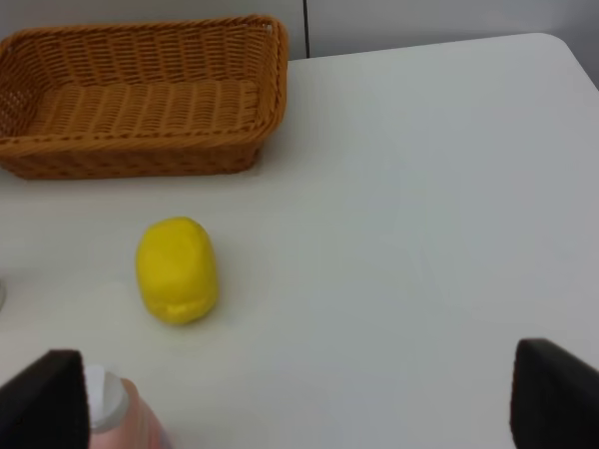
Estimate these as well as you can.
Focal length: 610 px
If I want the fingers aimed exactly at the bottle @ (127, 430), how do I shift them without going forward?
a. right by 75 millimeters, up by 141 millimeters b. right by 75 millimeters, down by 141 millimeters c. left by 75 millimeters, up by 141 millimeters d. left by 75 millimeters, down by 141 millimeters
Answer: d.
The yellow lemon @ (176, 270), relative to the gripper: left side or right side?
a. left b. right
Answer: a.
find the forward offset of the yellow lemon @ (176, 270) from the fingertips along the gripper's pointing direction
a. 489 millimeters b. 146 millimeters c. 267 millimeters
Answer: c.
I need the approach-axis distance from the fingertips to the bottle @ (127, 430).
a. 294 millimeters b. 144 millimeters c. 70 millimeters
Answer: b.
